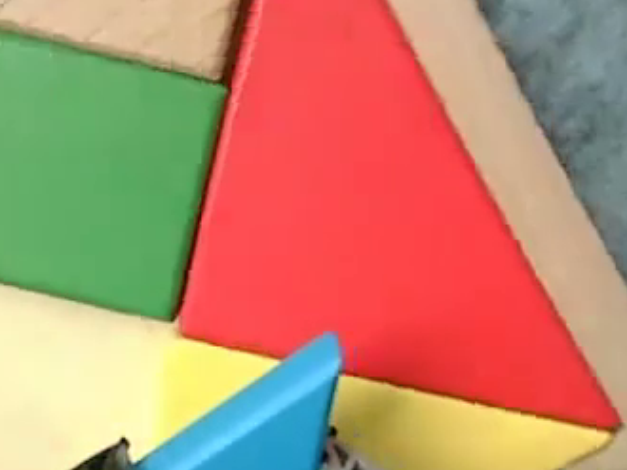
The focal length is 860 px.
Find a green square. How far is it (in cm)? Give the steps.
Location: (90, 145)
Edges: (54, 294), (107, 58)
Size in the image = sqrt((107 - 54)^2 + (294 - 58)^2) = 242 px
Real size ≈ 3.5 cm
Depth = focal length * real size / size in the image = 860 * 3.5 / 242 = 12.4 cm
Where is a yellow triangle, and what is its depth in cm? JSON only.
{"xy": [460, 451], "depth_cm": 13.1}
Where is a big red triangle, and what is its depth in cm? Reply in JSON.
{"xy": [356, 223], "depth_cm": 12.2}
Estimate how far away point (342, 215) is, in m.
0.122
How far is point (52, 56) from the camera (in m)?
0.120
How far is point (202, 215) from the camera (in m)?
0.124
